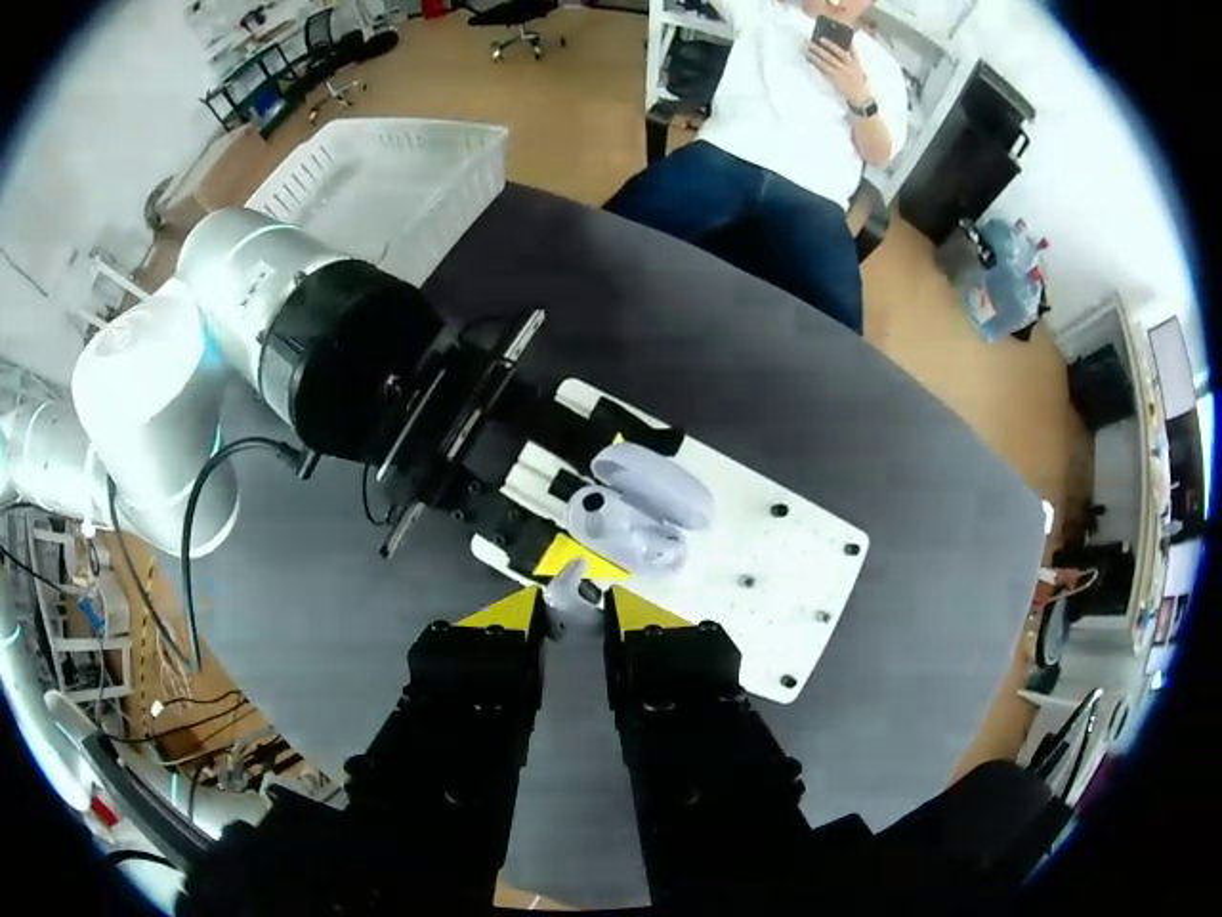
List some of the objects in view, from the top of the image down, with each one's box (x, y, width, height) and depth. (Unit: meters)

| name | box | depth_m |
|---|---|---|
| white plastic basket | [246, 118, 262, 167] | 0.397 |
| white mounting plate | [472, 380, 397, 323] | 0.284 |

